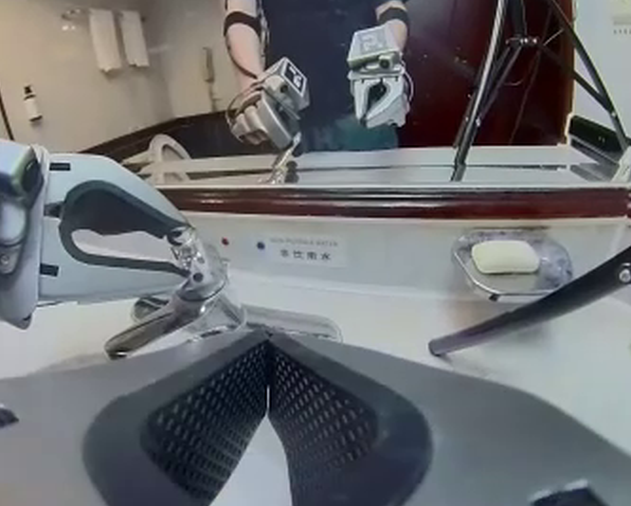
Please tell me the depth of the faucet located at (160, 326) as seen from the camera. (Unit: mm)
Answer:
219 millimeters.
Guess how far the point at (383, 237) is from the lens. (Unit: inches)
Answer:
12.2 inches.
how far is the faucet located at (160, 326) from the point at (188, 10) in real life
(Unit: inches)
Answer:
79.2 inches.
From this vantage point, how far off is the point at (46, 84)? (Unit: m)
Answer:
0.845 meters.
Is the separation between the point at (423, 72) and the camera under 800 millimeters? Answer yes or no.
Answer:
No.
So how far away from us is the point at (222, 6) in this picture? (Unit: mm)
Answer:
1267 millimeters.
